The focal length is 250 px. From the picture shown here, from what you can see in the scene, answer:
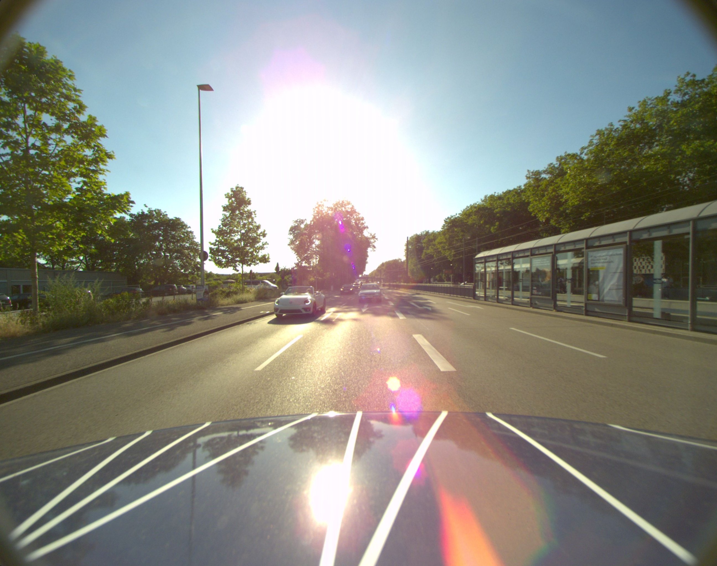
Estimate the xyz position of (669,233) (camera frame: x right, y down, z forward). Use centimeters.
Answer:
(793, -133, 645)

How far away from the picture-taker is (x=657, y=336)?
6340mm

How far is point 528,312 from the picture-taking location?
36.2 ft

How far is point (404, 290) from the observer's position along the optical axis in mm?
38158

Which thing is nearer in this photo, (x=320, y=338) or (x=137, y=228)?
(x=320, y=338)

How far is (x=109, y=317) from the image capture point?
9.76 metres

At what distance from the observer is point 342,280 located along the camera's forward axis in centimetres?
6665

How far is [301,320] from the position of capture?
1123cm

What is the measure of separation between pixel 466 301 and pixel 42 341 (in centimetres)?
1879

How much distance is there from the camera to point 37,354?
18.5 ft

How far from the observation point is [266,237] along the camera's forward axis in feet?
68.0

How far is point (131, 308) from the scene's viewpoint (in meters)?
10.4

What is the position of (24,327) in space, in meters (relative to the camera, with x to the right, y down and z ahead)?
(-9.27, 1.15, 6.96)

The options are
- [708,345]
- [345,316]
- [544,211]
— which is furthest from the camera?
[544,211]

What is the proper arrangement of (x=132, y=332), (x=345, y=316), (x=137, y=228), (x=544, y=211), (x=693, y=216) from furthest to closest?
(x=137, y=228)
(x=544, y=211)
(x=345, y=316)
(x=132, y=332)
(x=693, y=216)

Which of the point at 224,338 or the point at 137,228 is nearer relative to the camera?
the point at 224,338

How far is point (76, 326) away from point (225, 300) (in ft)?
29.0

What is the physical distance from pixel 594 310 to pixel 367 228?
46701 millimetres

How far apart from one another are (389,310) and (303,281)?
3585 cm

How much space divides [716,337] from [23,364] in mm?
14721

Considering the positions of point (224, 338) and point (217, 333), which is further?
point (217, 333)

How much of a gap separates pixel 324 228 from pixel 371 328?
37179 millimetres

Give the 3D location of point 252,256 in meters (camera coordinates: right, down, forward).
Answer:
(-8.23, -2.28, 19.28)
